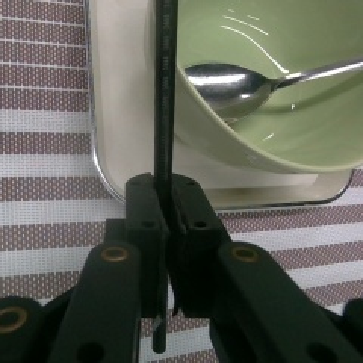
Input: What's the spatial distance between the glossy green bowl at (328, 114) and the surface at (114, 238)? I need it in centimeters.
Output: Approximately 14.3 centimeters.
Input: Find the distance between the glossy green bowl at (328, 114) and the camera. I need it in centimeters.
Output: Approximately 18.2 centimeters.
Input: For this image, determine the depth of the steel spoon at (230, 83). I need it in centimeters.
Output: Approximately 16.1 centimeters.
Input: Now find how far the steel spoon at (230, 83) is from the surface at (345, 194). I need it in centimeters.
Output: Approximately 11.6 centimeters.
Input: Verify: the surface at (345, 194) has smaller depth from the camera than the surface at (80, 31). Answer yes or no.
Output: No.
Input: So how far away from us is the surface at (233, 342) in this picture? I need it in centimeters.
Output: Approximately 7.1 centimeters.
